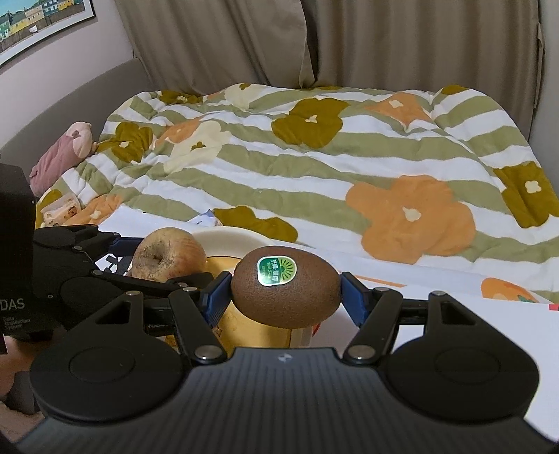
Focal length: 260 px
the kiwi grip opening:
5.5 centimetres
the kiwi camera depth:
11.7 centimetres
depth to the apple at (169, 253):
20.1 centimetres
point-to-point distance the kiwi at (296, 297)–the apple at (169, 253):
13.1 centimetres
